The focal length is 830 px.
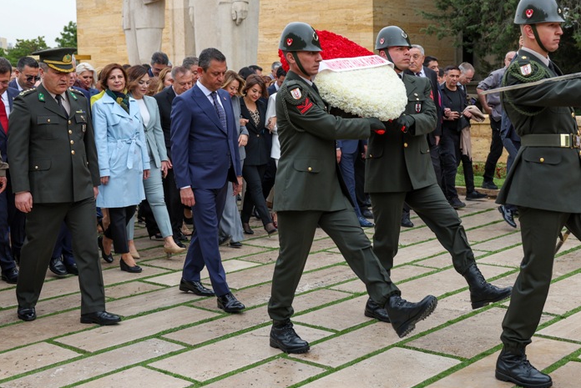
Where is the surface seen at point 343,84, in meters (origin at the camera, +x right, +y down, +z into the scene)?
(0.31, -0.63, 4.77)

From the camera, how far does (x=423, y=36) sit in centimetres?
1917

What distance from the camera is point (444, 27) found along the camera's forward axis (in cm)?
1804

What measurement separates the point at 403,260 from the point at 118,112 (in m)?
2.81

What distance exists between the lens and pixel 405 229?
899cm

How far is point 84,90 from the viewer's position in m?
8.29

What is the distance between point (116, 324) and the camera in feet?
18.4

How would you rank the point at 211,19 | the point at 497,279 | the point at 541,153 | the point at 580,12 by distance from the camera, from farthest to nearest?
the point at 580,12 > the point at 211,19 > the point at 497,279 > the point at 541,153

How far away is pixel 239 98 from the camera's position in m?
8.65

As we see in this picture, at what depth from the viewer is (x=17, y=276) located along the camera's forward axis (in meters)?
6.46

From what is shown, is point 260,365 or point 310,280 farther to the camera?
point 310,280

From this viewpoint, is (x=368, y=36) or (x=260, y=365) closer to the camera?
(x=260, y=365)

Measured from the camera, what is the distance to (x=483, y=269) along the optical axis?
6974 millimetres

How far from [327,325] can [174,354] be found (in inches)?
40.6

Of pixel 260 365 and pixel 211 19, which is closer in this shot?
pixel 260 365

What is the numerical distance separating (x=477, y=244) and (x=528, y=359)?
11.8 ft

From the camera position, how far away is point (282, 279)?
4.85m

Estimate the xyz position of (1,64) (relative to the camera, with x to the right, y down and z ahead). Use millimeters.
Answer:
(-2507, -1125, 7284)

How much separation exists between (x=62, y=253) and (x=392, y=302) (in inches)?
156

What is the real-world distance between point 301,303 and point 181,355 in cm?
131

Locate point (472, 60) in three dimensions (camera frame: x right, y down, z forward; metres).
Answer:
(4.48, -3.28, 20.06)

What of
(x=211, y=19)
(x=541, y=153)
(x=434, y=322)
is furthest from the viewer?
(x=211, y=19)

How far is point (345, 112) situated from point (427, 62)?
6274 mm
